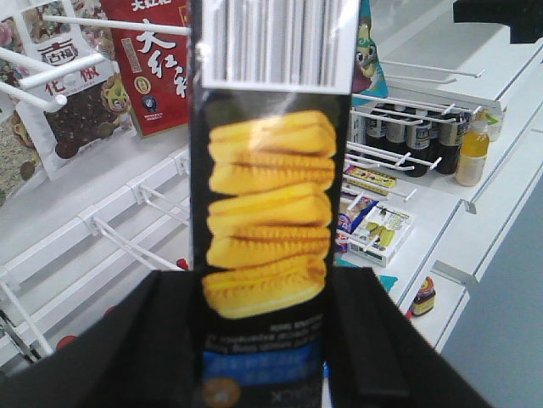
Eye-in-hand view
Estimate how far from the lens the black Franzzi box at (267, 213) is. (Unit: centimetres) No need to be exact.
9
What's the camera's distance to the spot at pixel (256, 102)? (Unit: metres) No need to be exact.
0.08
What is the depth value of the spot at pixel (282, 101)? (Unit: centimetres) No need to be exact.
9
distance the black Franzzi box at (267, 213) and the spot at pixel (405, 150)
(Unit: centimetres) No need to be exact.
117
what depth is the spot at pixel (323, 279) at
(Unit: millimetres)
96
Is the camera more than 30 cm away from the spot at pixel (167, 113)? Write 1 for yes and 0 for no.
1
